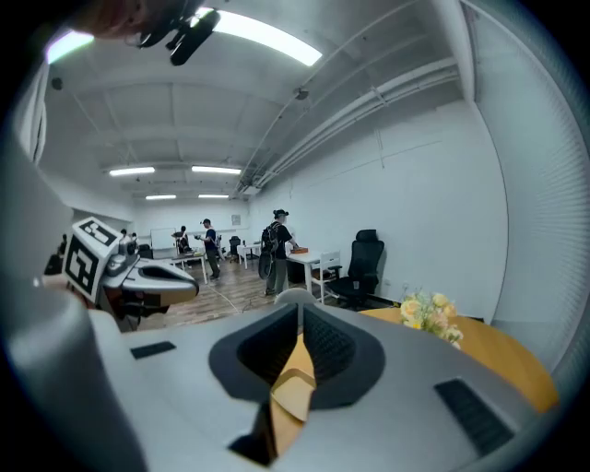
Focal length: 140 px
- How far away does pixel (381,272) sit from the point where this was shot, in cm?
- 186 cm.
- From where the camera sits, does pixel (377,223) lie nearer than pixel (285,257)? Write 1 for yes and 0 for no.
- 1
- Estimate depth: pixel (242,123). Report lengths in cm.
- 258 cm.
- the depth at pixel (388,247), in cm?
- 175 cm.
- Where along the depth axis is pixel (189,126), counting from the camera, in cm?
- 222 cm.
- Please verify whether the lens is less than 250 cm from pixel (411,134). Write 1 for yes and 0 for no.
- 1
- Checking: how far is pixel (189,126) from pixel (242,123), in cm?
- 128 cm.
